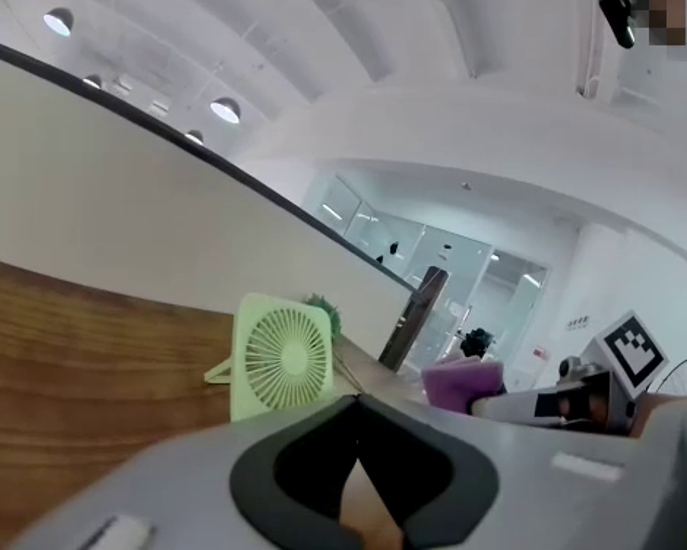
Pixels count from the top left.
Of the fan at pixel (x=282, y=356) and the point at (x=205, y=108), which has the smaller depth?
Should be the fan at pixel (x=282, y=356).
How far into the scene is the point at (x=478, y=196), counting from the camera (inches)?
Roughly 121.8 in from the viewpoint.
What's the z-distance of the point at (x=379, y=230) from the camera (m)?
4.411 m from the camera.
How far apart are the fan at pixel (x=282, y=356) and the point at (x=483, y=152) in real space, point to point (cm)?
It's about 219.8 cm.
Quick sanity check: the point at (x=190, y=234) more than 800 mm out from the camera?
no
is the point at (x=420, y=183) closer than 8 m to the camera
yes
